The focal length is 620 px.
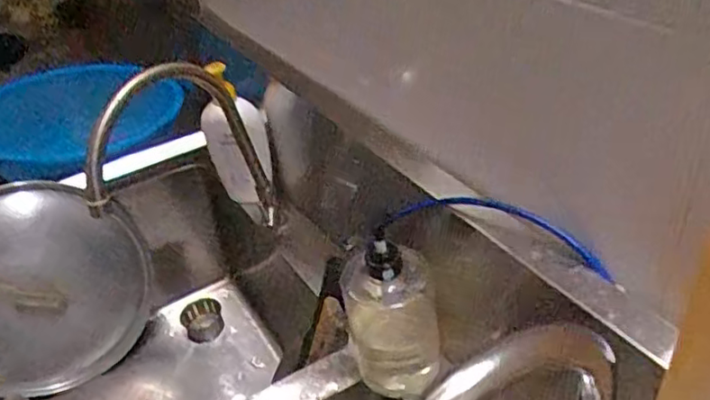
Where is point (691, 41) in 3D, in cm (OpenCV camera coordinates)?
(19.6, -9.2, 36.1)

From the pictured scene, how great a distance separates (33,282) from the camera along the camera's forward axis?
0.937 metres

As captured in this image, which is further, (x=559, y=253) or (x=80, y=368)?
(x=80, y=368)

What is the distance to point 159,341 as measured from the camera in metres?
1.074

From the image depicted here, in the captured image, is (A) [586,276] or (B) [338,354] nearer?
(A) [586,276]

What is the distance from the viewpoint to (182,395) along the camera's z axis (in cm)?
103.4

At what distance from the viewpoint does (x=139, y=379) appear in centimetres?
103.8

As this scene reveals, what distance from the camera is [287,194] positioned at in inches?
35.35

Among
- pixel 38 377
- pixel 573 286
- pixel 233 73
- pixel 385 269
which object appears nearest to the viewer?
pixel 573 286

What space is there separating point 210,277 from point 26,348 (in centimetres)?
34.7

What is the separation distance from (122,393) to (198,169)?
0.391 metres

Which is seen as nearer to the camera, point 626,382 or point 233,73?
point 626,382

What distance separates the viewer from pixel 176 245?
3.945ft

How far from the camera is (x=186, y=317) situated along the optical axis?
3.581 feet

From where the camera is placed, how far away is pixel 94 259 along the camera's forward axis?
965 millimetres

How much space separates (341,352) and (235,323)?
17.75 inches

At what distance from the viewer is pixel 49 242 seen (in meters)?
0.941

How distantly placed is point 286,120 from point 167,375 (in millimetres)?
520

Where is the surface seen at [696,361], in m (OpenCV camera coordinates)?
(0.178, 0.084, 0.322)

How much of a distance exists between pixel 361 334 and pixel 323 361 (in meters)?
0.065

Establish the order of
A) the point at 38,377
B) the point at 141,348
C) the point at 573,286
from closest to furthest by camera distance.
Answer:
1. the point at 573,286
2. the point at 38,377
3. the point at 141,348

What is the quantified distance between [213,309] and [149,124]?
41.4 centimetres

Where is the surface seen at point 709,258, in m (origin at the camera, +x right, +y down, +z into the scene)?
(0.176, 0.029, 0.308)
